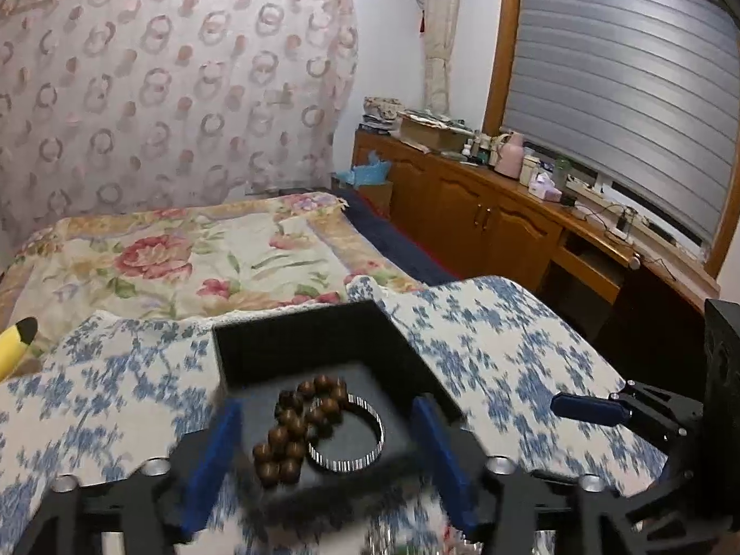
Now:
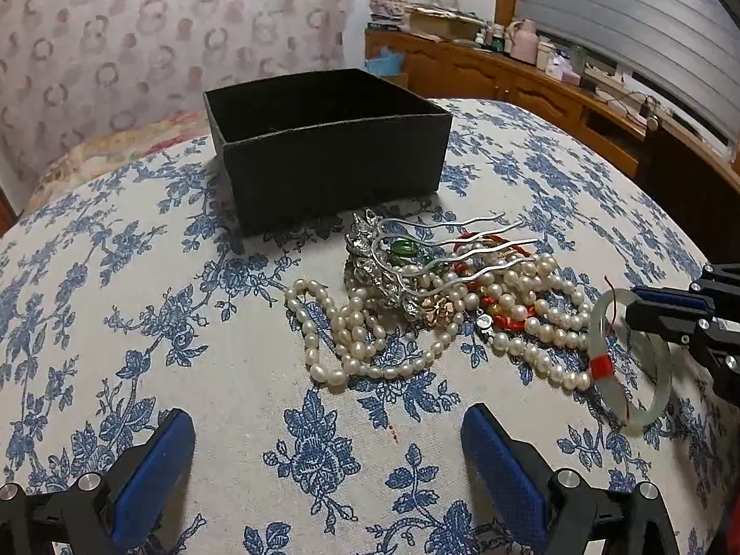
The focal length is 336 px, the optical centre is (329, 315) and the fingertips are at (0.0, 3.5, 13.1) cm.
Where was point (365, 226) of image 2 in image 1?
[376, 539]
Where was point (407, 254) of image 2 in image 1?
out of view
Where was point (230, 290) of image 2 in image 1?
out of view
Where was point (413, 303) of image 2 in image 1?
out of view
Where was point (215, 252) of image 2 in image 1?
[241, 535]
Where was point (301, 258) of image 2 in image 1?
[320, 551]
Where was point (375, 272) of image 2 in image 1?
out of view
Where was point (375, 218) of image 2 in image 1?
[384, 522]
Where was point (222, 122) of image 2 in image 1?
[229, 360]
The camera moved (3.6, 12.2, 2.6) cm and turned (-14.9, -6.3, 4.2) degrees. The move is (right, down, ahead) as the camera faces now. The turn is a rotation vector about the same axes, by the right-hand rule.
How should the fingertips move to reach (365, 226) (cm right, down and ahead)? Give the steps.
Same point in image 1: (376, 539)
Lens distortion: too large to triangulate
Depth ≈ 15.4 cm
Right of the camera = (x − centre x) × depth / focal length = (365 − 329) × 15.4 / 336 = 1.6 cm
Down from the camera = (y − centre y) × depth / focal length = (226 − 315) × 15.4 / 336 = -4.1 cm
From the fingertips = (right, down, depth) − fingertips = (1.6, -4.1, 15.4) − (0.0, 3.5, 13.1) = (1.6, -7.6, 2.3) cm
Between the fingers? no
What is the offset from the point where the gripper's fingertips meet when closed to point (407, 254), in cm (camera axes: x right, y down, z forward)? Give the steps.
Same point in image 1: out of view, so can't triangulate
Depth ≈ 15.1 cm
Right of the camera ≈ 3.6 cm
Down from the camera ≈ -2.9 cm
From the fingertips = (right, down, depth) − fingertips = (3.6, -2.9, 15.1) − (0.0, 3.5, 13.1) = (3.6, -6.4, 2.0) cm
Between the fingers? no
